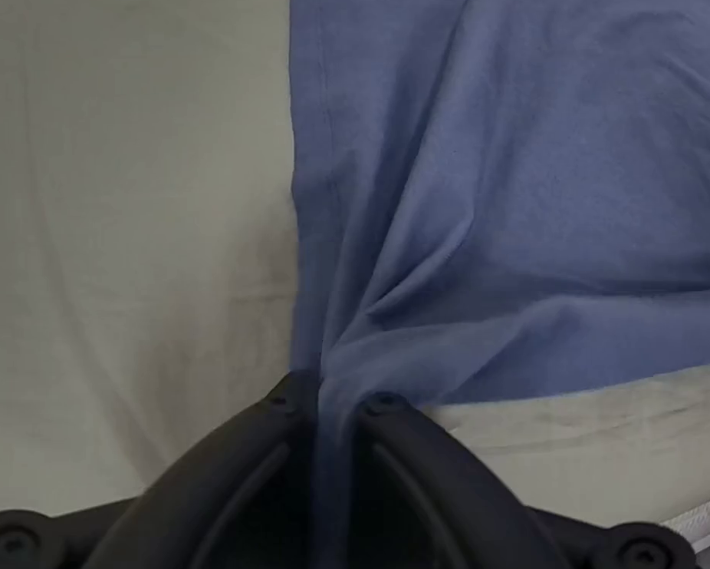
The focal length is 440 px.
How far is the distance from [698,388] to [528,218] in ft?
0.388

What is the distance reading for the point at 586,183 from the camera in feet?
0.631

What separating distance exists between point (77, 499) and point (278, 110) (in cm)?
19.7

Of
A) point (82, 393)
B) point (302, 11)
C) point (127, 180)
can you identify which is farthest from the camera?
point (302, 11)

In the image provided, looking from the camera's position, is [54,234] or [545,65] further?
[545,65]

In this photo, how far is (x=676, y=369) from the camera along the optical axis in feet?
0.529

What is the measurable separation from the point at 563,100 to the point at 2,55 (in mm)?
384

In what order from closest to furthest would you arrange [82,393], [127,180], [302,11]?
[82,393], [127,180], [302,11]

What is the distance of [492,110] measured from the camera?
0.654ft

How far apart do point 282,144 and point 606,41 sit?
0.233 metres

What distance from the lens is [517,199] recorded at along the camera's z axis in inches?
7.33

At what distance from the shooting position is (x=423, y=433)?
8.6cm

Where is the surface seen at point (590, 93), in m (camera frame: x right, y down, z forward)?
(0.140, -0.104, 0.213)

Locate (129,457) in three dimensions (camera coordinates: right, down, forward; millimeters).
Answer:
(-81, 67, 142)

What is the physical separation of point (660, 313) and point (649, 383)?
3.1 centimetres

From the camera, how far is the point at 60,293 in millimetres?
162

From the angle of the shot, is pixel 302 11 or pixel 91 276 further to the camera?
pixel 302 11

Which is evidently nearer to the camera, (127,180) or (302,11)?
(127,180)

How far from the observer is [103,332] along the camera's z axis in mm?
159

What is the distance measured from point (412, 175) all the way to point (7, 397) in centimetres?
20.0

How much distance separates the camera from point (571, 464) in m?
0.154

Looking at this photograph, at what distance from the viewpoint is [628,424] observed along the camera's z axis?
0.158 m

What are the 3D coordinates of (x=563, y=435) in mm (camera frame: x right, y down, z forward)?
(81, 62, 156)
